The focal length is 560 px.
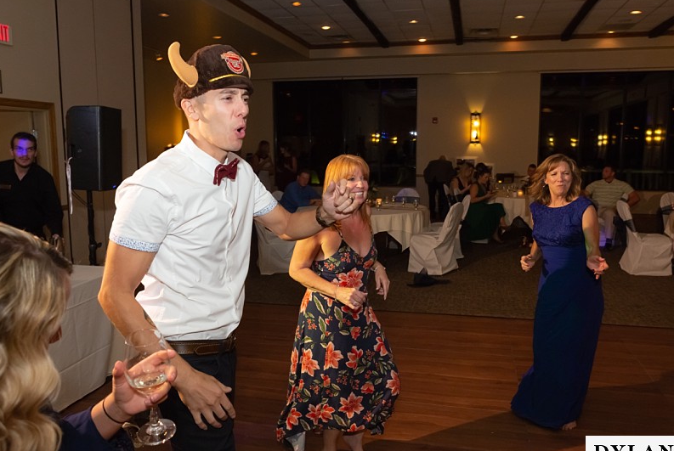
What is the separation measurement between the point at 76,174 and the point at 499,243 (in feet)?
22.8

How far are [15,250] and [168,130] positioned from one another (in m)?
13.6

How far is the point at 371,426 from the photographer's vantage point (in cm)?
275

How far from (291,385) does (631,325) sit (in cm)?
366

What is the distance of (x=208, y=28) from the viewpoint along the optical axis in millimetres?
9752

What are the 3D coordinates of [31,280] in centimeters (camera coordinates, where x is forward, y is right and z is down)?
(100, -54, 10)

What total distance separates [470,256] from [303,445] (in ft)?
19.1

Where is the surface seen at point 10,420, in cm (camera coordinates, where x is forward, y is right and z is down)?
(100, -57, 34)

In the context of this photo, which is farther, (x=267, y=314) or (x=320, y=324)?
(x=267, y=314)

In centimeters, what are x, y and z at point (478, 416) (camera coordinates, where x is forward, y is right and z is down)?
(340, 86, 116)

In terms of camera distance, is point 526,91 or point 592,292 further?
point 526,91

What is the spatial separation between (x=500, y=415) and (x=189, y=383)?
251 cm

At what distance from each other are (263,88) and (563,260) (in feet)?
40.4

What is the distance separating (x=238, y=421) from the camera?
3393 mm

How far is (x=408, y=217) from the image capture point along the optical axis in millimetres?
7373

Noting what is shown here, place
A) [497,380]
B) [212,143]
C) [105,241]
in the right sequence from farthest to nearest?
[105,241] → [497,380] → [212,143]

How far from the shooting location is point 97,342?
144 inches

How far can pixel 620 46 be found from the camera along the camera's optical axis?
11904mm

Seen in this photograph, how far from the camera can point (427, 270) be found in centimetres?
706

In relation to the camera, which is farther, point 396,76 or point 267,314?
point 396,76

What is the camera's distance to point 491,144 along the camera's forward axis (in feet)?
44.6

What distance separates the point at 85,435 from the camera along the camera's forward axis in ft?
4.37

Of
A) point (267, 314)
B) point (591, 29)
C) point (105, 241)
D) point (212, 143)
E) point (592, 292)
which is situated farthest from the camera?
point (591, 29)
